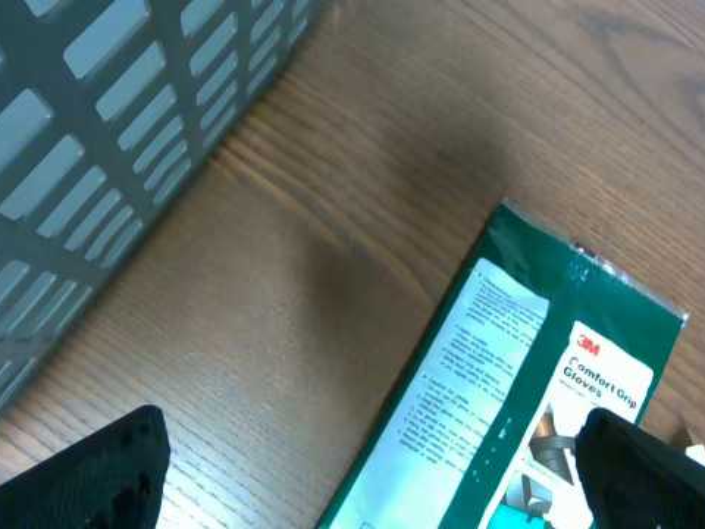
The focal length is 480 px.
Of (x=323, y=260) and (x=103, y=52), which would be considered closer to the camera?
(x=103, y=52)

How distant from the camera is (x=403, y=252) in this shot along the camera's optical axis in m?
0.291

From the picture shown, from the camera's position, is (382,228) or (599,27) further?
(599,27)

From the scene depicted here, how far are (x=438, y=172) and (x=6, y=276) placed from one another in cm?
23.5

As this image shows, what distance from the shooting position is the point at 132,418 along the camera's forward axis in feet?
0.282

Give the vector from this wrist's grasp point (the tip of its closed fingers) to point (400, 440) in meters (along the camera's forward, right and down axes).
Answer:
(0.156, 0.023, 0.059)

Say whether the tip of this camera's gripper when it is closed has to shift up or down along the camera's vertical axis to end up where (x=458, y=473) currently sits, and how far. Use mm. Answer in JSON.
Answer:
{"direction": "down", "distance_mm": 77}

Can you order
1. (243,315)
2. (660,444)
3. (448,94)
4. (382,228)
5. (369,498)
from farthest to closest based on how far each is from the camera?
1. (448,94)
2. (382,228)
3. (243,315)
4. (369,498)
5. (660,444)

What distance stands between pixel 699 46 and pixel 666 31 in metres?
0.030

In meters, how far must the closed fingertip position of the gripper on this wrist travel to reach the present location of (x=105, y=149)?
0.119

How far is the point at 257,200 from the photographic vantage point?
28.7 centimetres

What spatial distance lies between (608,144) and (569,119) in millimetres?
33

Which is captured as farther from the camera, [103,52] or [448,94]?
[448,94]

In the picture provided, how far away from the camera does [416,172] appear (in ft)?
0.999

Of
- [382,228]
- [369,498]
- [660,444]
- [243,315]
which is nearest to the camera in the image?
[660,444]

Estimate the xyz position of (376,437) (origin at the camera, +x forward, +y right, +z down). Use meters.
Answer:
(0.252, 0.013, 0.092)

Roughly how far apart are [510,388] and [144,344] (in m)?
0.203

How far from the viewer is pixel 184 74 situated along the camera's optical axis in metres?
0.166

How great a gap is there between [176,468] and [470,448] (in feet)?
0.508

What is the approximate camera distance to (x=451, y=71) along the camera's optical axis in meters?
0.325

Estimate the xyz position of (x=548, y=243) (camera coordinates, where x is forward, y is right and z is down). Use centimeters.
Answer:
(30.1, 12.6, -1.4)

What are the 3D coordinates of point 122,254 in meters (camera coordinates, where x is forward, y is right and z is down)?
(0.229, -0.109, -0.005)

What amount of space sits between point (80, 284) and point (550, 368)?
0.243 meters

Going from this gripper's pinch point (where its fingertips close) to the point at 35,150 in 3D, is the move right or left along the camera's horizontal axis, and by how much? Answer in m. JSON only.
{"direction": "left", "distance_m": 0.082}

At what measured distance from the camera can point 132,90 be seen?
14.3cm

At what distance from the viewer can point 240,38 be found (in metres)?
0.190

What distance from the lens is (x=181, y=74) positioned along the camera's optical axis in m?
0.163
